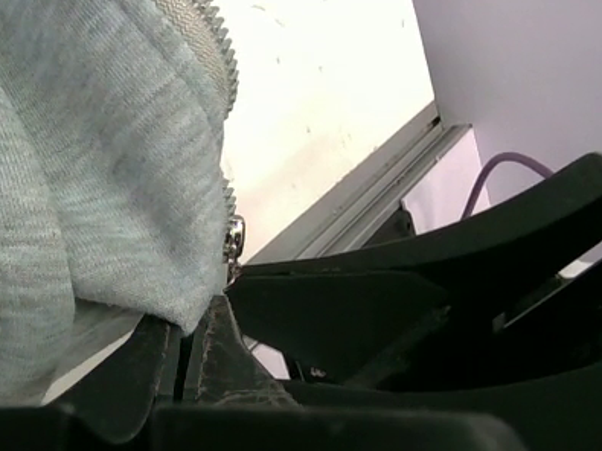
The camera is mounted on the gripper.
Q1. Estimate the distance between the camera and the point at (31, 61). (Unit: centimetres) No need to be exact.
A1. Approx. 14cm.

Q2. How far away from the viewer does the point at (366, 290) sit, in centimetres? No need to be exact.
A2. Approx. 18cm.

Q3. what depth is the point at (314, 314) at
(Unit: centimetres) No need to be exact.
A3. Approx. 19cm.

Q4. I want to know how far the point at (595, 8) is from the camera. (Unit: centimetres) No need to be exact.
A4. Approx. 57cm.

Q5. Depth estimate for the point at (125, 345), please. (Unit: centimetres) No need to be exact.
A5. Approx. 10cm.

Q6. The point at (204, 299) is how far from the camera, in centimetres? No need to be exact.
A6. Approx. 13cm.

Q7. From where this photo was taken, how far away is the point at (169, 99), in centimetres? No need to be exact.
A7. Approx. 13cm.

